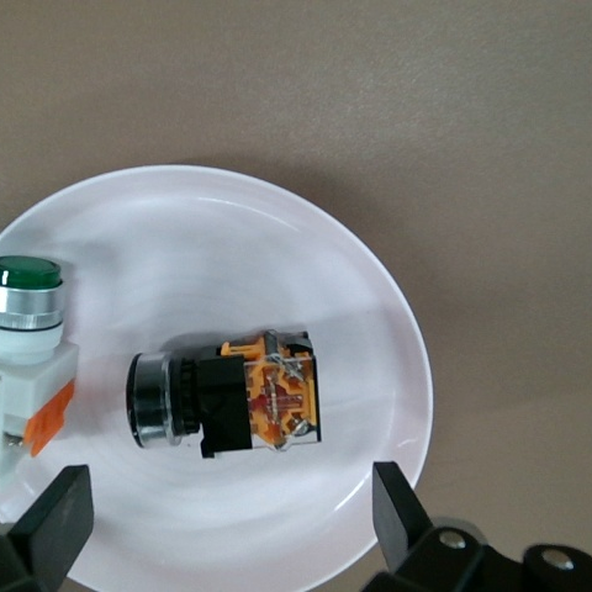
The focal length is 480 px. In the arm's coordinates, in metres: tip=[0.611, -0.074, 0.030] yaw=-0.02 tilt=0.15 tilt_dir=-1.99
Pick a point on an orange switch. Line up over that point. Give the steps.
Orange switch: pixel (226, 405)
Spot straight below the gripper: (233, 459)
Gap right in the picture ≈ -0.002 m
Gap up in the picture ≈ 0.021 m
Picture right, in the arm's axes = (cos(yaw), sin(yaw)) = (cos(-0.02), sin(-0.02)) = (1.000, -0.020)
Picture up, in the arm's axes = (-sin(yaw), cos(yaw)) = (0.020, 1.000)
Move = gap right · picture right + gap up · picture up = -0.002 · (1.000, -0.020) + 0.021 · (0.020, 1.000) = (-0.002, 0.021) m
New position = tip + move = (0.611, -0.074) + (-0.002, 0.021) = (0.609, -0.053) m
Distance to move = √((-0.002)² + 0.021²) = 0.021 m
Lined up before moving (within 0.02 m)? 0.021 ≥ 0.02, so no
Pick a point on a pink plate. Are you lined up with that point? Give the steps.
Pink plate: pixel (359, 296)
Spot straight below the gripper: (233, 459)
Gap right in the picture ≈ 0.046 m
Gap up in the picture ≈ 0.055 m
Picture right, in the arm's axes = (cos(yaw), sin(yaw)) = (cos(-0.02), sin(-0.02)) = (1.000, -0.020)
Picture up, in the arm's axes = (-sin(yaw), cos(yaw)) = (0.020, 1.000)
Move = gap right · picture right + gap up · picture up = 0.046 · (1.000, -0.020) + 0.055 · (0.020, 1.000) = (0.047, 0.054) m
New position = tip + move = (0.611, -0.074) + (0.047, 0.054) = (0.658, -0.020) m
Distance to move = √(0.047² + 0.054²) = 0.072 m
Lined up (within 0.02 m)? 0.072 ≥ 0.02, so no
